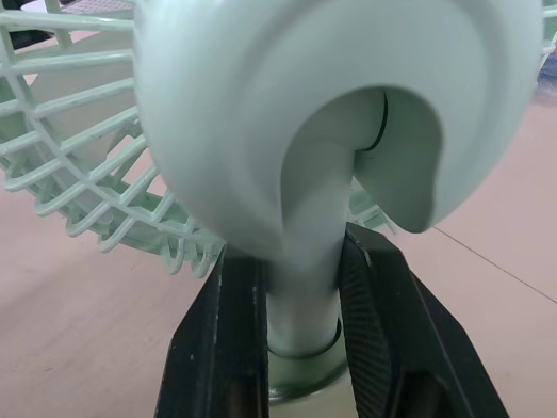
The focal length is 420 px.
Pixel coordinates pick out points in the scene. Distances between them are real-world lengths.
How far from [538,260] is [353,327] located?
0.205 metres

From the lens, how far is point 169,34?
54 millimetres

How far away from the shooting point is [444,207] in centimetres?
6.5

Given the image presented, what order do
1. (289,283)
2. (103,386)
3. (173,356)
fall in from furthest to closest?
(103,386) → (289,283) → (173,356)

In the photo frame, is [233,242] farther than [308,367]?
No

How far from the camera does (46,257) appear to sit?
0.863 ft

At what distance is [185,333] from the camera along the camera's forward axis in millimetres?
63

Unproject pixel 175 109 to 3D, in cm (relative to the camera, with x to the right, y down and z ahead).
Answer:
(-1.4, -1.4, 5.7)

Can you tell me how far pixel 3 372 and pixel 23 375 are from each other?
1.2 cm

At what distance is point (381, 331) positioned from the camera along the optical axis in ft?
0.207

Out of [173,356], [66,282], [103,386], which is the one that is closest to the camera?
[173,356]

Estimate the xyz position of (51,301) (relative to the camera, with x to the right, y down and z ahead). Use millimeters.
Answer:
(-132, 54, 239)

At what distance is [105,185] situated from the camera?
0.263ft

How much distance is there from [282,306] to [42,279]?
22.1 cm

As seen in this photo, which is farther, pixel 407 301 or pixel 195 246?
pixel 195 246

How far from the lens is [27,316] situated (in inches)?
9.16

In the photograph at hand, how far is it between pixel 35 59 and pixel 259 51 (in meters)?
0.040

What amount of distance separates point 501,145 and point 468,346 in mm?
30

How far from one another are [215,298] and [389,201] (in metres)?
0.033

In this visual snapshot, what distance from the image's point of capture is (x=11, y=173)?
0.076 meters

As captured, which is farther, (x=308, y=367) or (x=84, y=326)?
(x=84, y=326)

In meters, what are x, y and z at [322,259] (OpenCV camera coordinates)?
(0.008, 0.010, 0.080)

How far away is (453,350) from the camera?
63mm
